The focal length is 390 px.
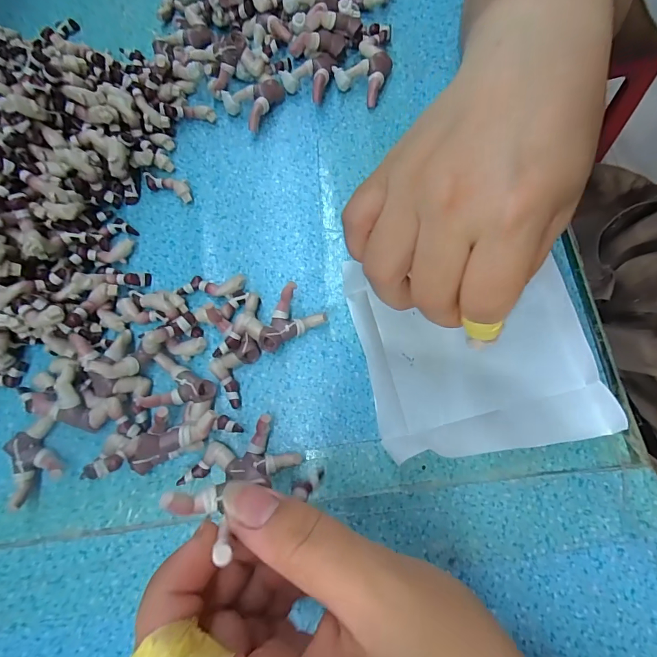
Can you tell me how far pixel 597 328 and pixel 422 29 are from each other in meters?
0.231

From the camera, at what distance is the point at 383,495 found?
19.1 centimetres

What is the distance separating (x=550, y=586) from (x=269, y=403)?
0.158m

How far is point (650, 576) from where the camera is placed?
180mm

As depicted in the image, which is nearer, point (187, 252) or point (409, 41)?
point (187, 252)

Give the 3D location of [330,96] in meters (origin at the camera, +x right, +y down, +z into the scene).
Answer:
(0.001, -0.152, 0.255)

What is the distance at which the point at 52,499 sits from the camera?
0.644ft

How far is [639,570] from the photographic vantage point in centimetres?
18.0

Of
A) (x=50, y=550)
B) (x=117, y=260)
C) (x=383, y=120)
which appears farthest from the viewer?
(x=383, y=120)

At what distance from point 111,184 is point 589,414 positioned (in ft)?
0.969

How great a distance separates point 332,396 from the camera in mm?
207

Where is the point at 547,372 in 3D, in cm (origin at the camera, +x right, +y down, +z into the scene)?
(11.4, 2.3, 20.3)

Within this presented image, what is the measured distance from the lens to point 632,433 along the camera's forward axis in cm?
19.7

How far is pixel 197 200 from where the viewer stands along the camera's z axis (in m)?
0.241

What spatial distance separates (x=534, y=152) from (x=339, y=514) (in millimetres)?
173

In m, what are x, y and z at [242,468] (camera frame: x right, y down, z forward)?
(-0.042, 0.068, 0.188)

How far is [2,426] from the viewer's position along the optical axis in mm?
207

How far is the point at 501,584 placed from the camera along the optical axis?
18.1 centimetres

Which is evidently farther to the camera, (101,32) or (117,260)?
(101,32)

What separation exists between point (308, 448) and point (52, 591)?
13.7 centimetres

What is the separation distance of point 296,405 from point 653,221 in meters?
0.365

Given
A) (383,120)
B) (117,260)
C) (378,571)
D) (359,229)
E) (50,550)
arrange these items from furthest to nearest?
(383,120) > (117,260) > (50,550) > (359,229) > (378,571)

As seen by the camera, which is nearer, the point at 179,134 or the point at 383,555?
the point at 383,555
